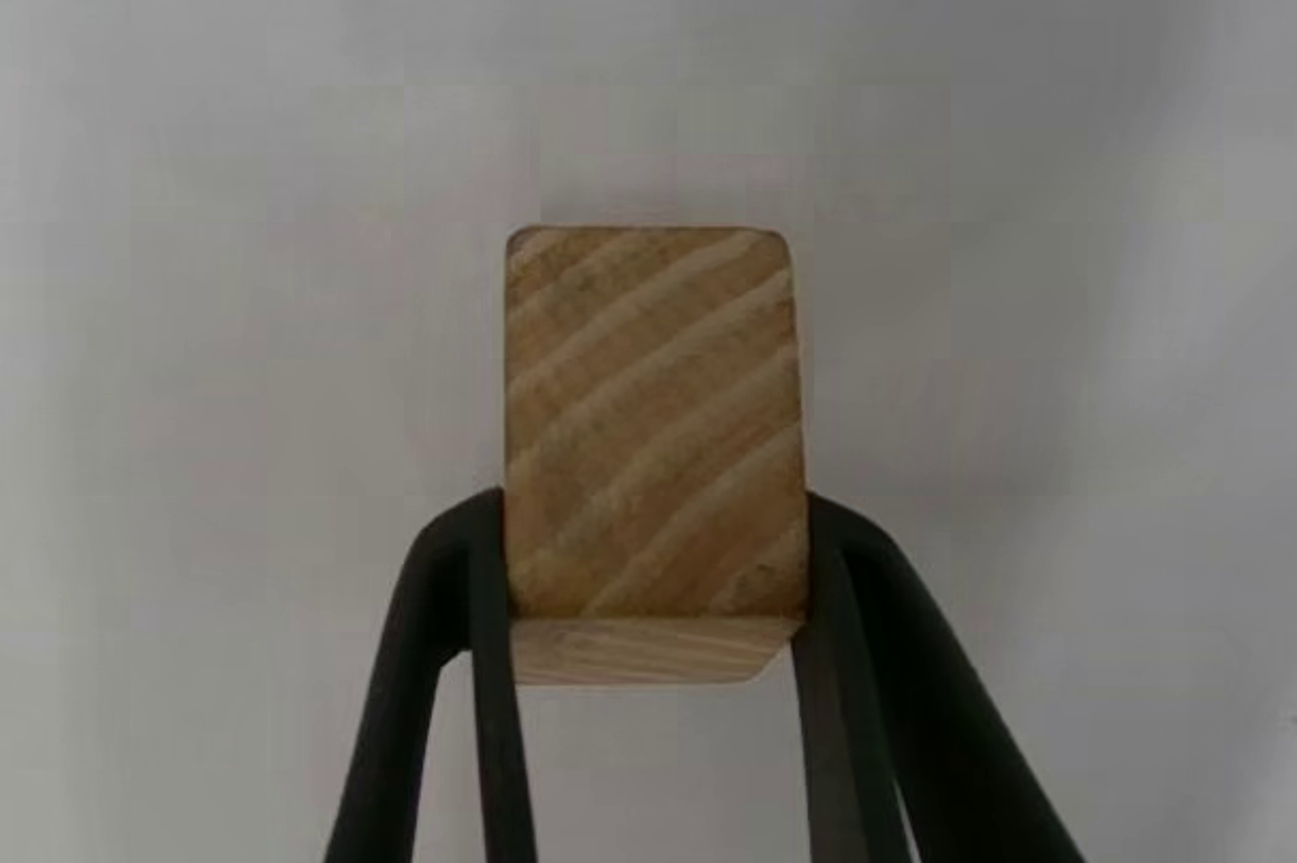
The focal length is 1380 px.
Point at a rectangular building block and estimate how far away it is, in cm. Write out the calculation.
Position in the image: (650, 434)
Opposite edges: (505, 456), (804, 456)
Apparent size = 804 - 505 = 299 px
Actual size ~ 2.4 cm
Distance from the camera = focal length * actual size / apparent size = 1380 * 2.4 / 299 = 11.1 cm
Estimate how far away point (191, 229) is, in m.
0.143
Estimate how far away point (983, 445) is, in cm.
14.7
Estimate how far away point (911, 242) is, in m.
0.137
